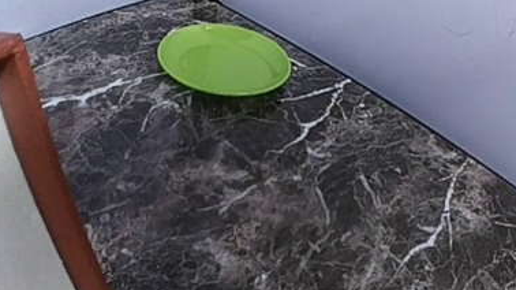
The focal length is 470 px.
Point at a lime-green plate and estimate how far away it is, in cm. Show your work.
Location: (219, 59)
Endpoints: (157, 51), (290, 68)
Size in pixels = √((290 - 157)² + (68 - 51)²) = 134 px
Physical size ≈ 15.0 cm
Depth = focal length · physical size / size in pixels = 470 · 15.0 / 134 = 52.6 cm
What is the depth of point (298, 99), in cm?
51.1
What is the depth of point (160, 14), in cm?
57.4
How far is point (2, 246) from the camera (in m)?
0.13
